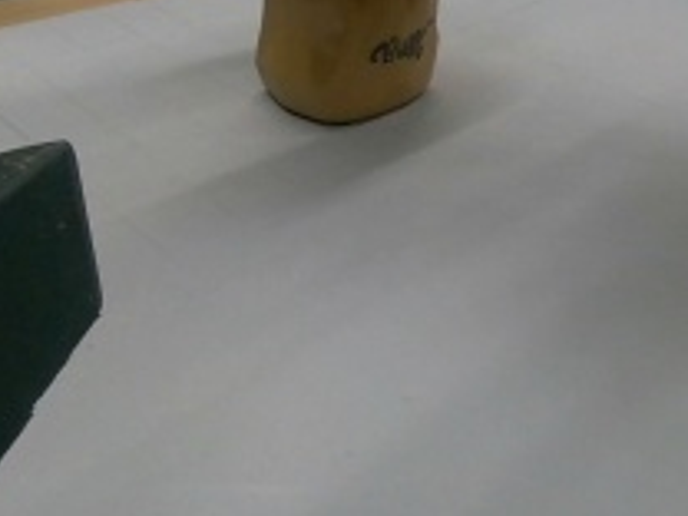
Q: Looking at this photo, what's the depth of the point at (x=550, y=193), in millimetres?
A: 279
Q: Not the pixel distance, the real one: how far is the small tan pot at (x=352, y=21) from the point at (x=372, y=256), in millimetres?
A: 105
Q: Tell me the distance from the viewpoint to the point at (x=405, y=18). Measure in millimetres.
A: 300
